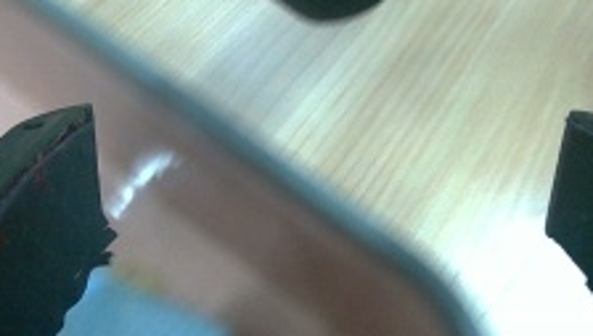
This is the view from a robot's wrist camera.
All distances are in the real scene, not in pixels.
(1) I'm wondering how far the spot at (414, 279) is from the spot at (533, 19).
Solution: 0.187 m
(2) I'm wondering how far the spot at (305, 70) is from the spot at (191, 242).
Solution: 0.088 m
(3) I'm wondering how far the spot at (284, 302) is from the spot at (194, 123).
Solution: 0.090 m
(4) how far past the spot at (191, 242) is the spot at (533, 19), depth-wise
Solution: 0.053 m
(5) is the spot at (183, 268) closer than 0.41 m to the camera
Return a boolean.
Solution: True
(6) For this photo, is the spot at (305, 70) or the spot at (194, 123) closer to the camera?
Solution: The spot at (194, 123)
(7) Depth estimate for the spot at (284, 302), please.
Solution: 0.206 m
